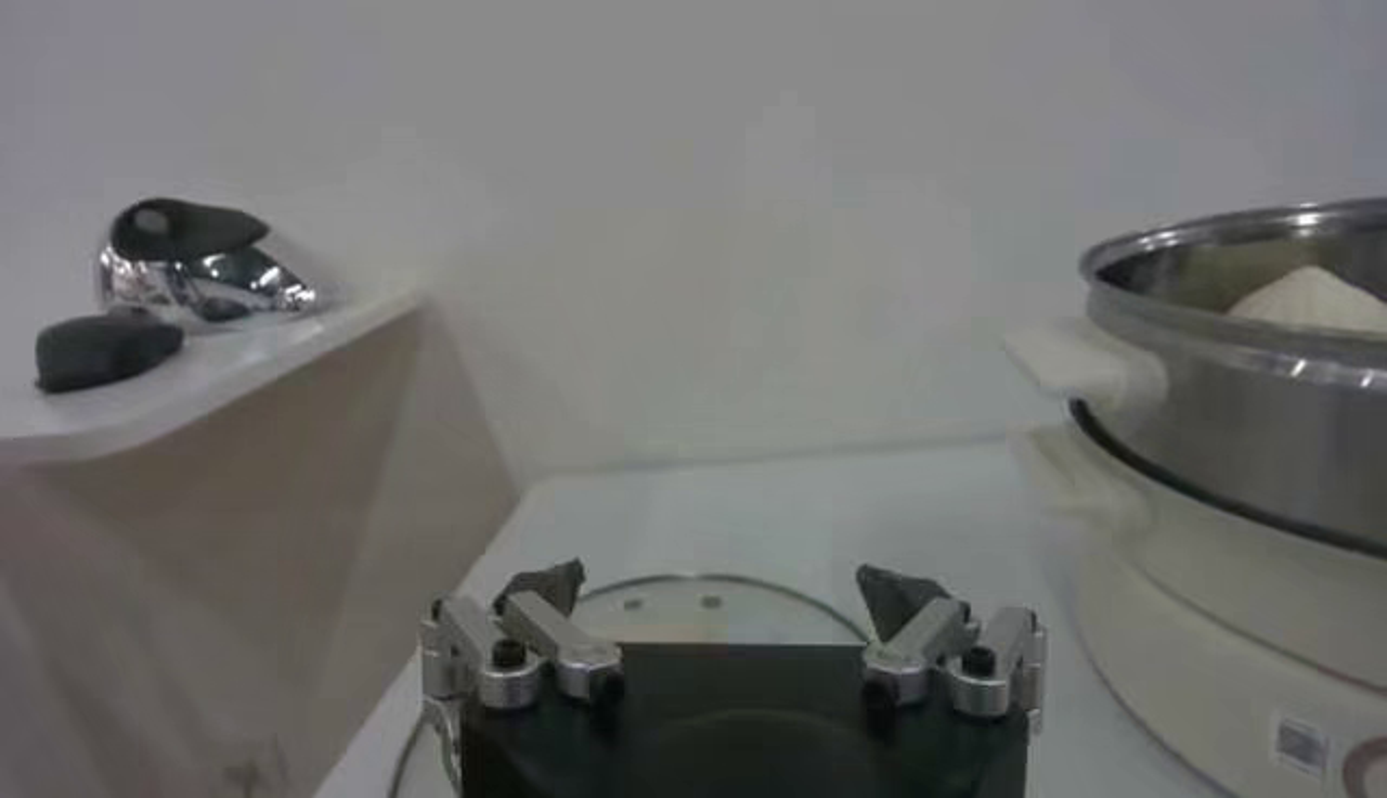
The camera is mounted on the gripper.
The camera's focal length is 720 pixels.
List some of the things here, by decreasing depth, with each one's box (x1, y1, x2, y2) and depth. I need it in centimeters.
1. shiny silver black object: [95, 200, 321, 332], 59.0 cm
2. white wall shelf: [0, 286, 420, 466], 46.5 cm
3. shiny silver black object: [1081, 200, 1387, 555], 23.9 cm

